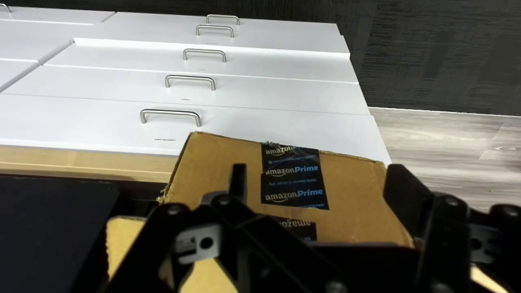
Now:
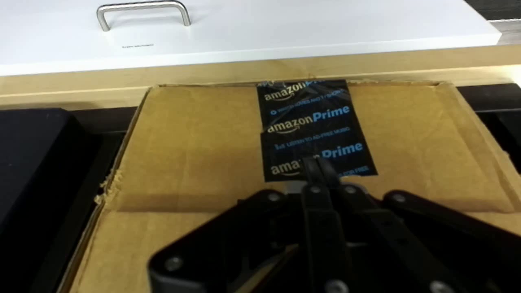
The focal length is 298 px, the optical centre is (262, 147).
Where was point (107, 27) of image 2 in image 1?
[145, 120]
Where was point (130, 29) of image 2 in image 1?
[160, 123]
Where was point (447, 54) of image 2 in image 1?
hidden
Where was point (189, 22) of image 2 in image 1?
[200, 124]
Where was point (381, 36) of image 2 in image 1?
hidden
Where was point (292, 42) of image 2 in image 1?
hidden
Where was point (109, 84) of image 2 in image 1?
[144, 167]
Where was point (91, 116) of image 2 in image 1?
[129, 186]
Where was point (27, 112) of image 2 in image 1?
[94, 183]
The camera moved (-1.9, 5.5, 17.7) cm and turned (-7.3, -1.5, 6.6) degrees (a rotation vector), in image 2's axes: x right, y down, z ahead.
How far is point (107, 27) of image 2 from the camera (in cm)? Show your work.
Match in image 1: (145, 120)
Lens distortion: small
Without the rotation = (145, 120) rotated by (7.3, 1.5, -6.6) degrees = (147, 95)
Shift in y = 95 - 27 = 68 px
Pixels from centre = 95 - 147 = -52 px
Depth = (focal length * move down - pixels from centre * move ahead) / shift = (298 * 5.5 - (-52) * 17.7) / 68 = (1639 - (-920.4)) / 68 = 2559.4 / 68 = 37.6 cm
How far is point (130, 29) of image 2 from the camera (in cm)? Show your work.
Match in image 1: (160, 123)
Lens distortion: small
Without the rotation = (160, 123) rotated by (7.3, 1.5, -6.6) degrees = (163, 96)
Shift in y = 96 - 29 = 67 px
Pixels from centre = 96 - 147 = -51 px
Depth = (focal length * move down - pixels from centre * move ahead) / shift = (298 * 5.5 - (-51) * 17.7) / 67 = (1639 - (-902.7)) / 67 = 2541.7 / 67 = 37.9 cm
